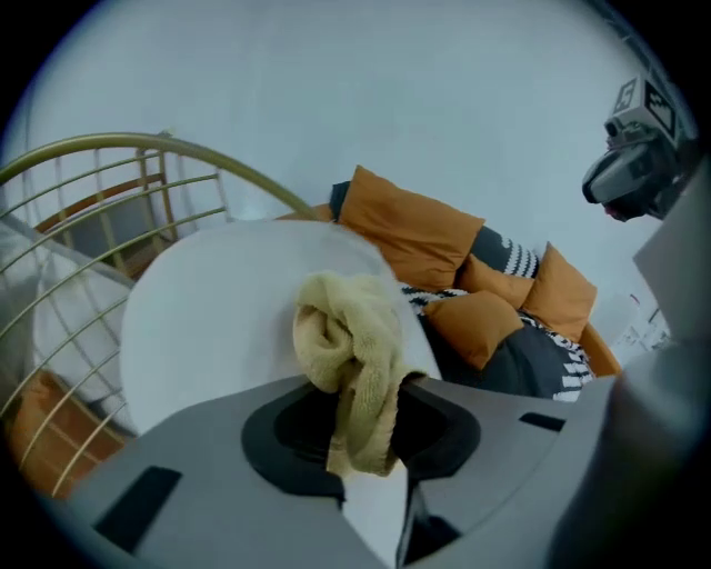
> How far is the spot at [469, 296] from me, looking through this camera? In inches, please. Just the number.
15.0
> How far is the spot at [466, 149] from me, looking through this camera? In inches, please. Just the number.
21.0
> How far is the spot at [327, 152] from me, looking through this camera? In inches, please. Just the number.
26.2
